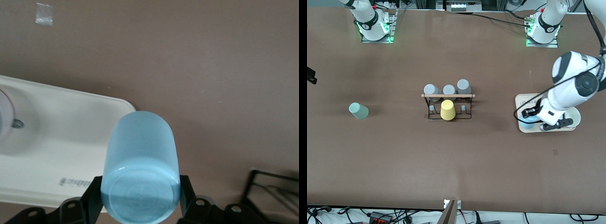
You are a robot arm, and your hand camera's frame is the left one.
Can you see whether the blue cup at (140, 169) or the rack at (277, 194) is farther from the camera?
The rack.
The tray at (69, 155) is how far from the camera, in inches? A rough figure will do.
13in.
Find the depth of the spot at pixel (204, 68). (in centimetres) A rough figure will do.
33cm.
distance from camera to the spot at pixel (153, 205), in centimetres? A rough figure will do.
13cm.
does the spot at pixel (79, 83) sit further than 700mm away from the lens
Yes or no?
No.
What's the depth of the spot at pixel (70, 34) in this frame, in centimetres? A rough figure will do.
30cm.
